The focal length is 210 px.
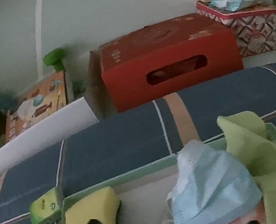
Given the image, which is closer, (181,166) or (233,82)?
(181,166)

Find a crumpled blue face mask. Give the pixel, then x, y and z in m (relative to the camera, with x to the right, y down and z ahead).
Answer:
[213, 186], at (0.059, 0.058, 0.150)

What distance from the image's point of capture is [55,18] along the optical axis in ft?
1.987

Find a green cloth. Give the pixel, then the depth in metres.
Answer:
[264, 156], 0.179 metres

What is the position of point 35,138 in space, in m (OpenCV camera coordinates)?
(-0.244, 0.049, 0.457)

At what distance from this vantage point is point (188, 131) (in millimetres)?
313

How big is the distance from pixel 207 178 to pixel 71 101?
441mm

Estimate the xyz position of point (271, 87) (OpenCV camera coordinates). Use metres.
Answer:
(0.231, -0.056, 0.321)

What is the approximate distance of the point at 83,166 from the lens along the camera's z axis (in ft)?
1.119

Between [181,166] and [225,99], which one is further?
[225,99]

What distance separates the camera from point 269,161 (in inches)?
6.75

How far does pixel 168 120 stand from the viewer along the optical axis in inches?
13.64

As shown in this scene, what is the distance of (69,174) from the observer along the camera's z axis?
0.339 meters

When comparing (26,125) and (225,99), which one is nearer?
(225,99)

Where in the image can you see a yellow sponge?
(92, 214)

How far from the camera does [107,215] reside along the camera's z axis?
0.202 meters

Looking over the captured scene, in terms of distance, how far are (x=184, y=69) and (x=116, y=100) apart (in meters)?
0.174

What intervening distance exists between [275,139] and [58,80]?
536mm

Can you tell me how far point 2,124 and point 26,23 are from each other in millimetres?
360

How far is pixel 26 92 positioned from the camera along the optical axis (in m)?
0.716
